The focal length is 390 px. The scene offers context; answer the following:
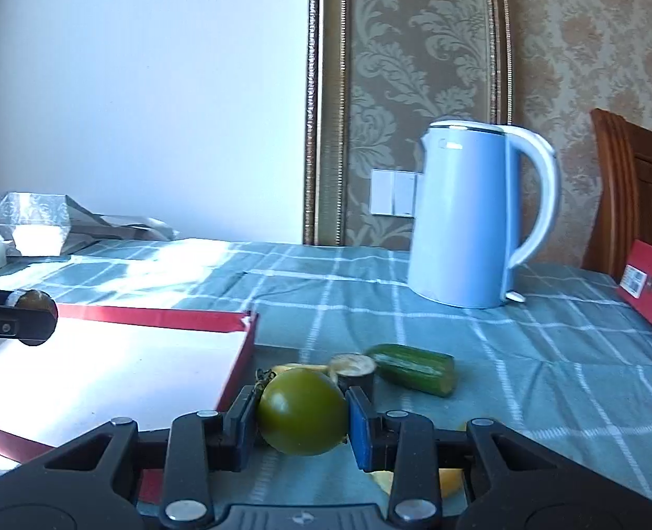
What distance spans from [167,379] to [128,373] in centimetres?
3.9

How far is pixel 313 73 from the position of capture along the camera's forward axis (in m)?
0.701

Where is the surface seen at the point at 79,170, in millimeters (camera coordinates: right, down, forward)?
(-654, -270, 886)

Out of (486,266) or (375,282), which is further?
(375,282)

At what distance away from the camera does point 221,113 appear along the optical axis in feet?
2.574

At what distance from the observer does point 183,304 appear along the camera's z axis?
44.9 centimetres

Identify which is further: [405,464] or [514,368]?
[514,368]

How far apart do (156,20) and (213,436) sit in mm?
1017

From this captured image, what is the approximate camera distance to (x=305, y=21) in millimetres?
690

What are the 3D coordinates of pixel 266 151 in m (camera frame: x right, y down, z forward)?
(-0.119, -0.235, 0.775)

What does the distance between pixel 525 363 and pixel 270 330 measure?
25.5 centimetres

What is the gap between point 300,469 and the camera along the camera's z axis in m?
0.215

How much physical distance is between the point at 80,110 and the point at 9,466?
0.988 m

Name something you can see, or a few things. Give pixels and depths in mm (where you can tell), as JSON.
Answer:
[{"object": "blue kettle", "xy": [468, 220], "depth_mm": 461}, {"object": "foil bag", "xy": [27, 220], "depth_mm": 607}, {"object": "chunk", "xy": [42, 299]}, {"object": "tray", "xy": [159, 316], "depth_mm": 347}, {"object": "round green fruit", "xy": [302, 408], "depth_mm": 115}]

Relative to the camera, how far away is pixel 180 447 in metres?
0.072

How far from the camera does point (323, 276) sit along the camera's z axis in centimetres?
56.2

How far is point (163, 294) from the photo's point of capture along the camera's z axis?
1.569ft

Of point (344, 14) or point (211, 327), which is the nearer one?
point (211, 327)
